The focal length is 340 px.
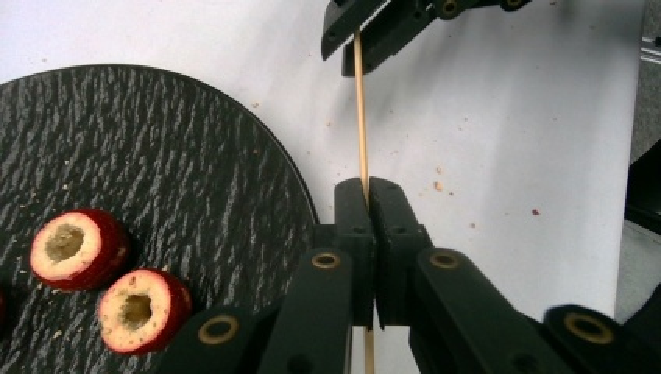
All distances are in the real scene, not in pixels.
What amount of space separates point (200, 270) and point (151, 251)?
23mm

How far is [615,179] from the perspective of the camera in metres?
0.15

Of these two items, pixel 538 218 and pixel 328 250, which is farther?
pixel 538 218

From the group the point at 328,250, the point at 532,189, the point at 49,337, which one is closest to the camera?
the point at 328,250

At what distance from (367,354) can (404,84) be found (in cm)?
13.3

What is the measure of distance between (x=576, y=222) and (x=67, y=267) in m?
0.20

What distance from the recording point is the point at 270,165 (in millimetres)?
139

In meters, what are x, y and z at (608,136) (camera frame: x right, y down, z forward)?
(0.134, -0.025, 0.162)

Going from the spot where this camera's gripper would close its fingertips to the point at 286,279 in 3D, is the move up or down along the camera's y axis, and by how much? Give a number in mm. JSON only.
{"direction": "down", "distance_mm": 27}

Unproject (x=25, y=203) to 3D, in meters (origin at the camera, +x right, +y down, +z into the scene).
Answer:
(-0.133, 0.007, 0.147)

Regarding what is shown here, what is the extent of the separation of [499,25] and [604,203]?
0.356 ft

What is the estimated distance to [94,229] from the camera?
0.12 meters

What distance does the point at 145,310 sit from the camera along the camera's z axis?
0.403 feet

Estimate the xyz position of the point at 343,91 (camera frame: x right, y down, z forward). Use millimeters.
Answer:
(7, -50, 176)

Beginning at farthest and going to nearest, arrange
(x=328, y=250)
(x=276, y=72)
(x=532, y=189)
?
(x=276, y=72) > (x=532, y=189) > (x=328, y=250)

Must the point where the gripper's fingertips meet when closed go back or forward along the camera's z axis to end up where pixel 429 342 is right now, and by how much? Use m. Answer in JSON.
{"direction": "back", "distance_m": 0.045}

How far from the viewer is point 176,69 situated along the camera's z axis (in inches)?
7.28

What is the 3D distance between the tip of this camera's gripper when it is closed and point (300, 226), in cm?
2.8

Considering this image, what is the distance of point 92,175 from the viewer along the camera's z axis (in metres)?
0.15

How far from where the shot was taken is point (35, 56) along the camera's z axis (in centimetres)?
19.0

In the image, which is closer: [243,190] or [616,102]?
[243,190]

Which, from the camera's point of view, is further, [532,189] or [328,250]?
[532,189]

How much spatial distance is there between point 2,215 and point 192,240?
8.4 cm

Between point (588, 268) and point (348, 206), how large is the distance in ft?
0.39

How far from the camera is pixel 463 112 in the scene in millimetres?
169

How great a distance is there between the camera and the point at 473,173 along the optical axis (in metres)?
0.16

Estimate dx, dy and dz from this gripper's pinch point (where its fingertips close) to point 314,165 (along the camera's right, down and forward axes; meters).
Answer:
(-0.018, -0.018, 0.048)
